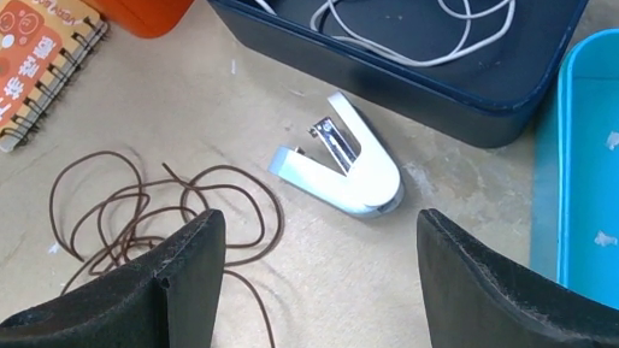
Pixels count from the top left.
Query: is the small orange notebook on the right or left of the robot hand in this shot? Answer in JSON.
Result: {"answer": "left"}
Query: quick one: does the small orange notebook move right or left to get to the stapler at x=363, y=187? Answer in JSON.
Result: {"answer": "right"}
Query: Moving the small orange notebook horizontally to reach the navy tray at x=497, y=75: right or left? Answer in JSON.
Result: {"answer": "right"}
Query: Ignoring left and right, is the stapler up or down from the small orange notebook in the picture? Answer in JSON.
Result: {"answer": "down"}
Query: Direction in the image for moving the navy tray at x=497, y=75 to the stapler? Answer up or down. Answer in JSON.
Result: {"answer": "down"}
